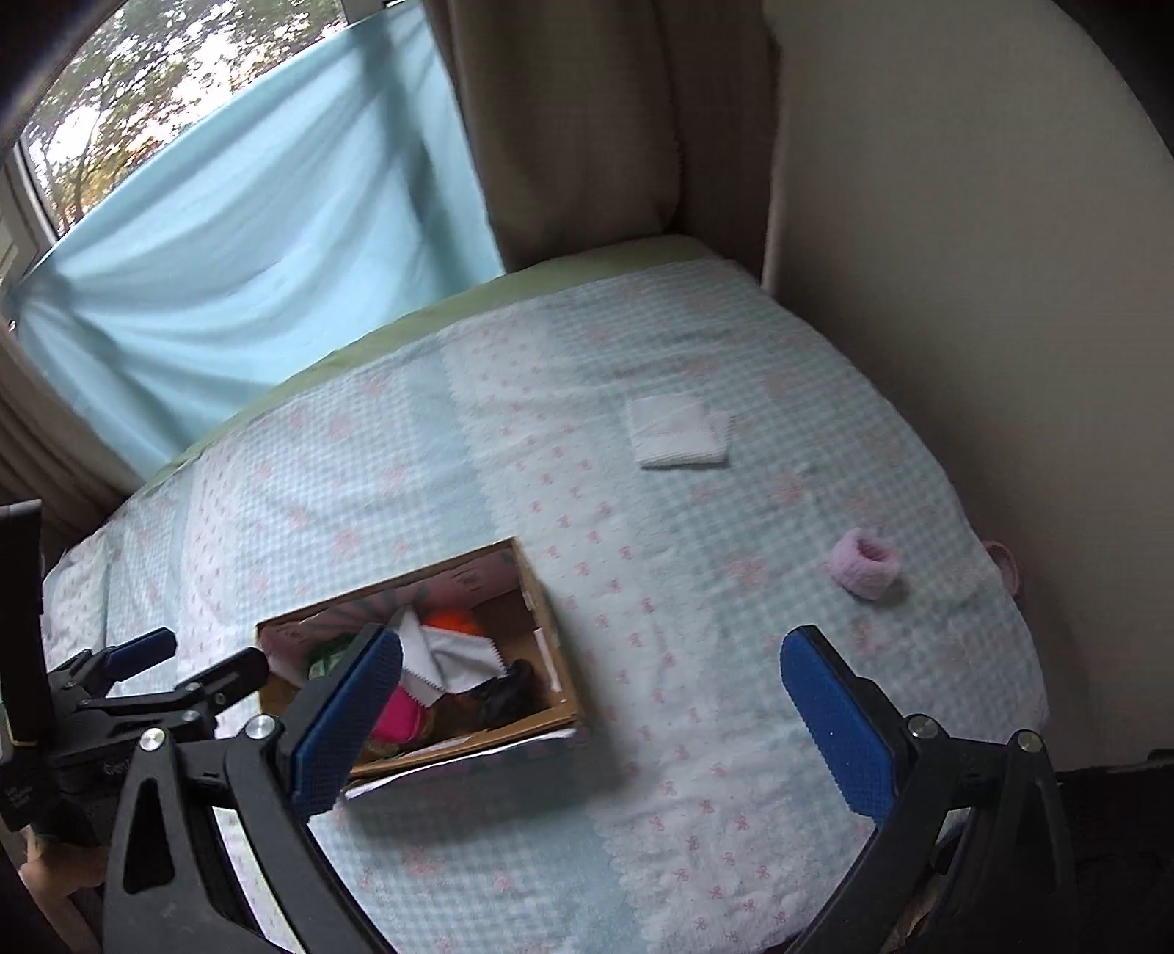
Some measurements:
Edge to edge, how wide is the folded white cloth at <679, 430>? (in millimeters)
123 millimeters
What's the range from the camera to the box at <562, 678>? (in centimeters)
33.7 centimeters
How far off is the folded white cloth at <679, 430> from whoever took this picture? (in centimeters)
52.7 centimeters
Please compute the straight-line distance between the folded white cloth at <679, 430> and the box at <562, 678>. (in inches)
12.6 inches
